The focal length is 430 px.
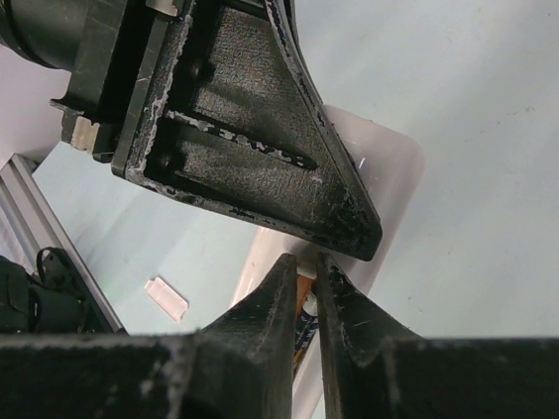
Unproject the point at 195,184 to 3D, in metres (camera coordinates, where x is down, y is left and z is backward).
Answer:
(-0.008, 0.026, -0.137)

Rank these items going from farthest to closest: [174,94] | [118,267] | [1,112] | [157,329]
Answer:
[1,112] → [118,267] → [157,329] → [174,94]

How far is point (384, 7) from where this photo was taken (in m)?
0.45

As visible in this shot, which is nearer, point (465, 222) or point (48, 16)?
point (48, 16)

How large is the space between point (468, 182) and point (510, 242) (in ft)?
0.20

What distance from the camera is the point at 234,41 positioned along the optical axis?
5.11 inches

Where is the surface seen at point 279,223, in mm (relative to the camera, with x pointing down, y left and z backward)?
(5, 0, -139)

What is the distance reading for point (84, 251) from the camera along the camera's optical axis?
1.796 ft

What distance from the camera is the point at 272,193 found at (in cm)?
13.9

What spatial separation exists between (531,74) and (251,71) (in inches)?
13.22

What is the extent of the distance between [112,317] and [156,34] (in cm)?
43.7

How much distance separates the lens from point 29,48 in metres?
0.15

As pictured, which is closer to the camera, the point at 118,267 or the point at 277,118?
the point at 277,118

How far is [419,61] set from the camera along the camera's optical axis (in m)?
0.41

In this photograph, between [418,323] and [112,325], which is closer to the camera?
[418,323]

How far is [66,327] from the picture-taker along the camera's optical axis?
471 millimetres

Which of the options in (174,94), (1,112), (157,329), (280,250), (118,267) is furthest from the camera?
(1,112)

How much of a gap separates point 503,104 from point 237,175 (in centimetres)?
32.1

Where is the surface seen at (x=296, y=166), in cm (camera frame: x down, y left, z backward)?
(-1.4, -0.6, -13.6)

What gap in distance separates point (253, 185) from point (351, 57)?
14.21 inches

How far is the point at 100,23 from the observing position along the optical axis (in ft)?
0.39

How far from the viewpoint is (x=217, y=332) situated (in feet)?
0.26

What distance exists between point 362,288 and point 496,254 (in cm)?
22.9
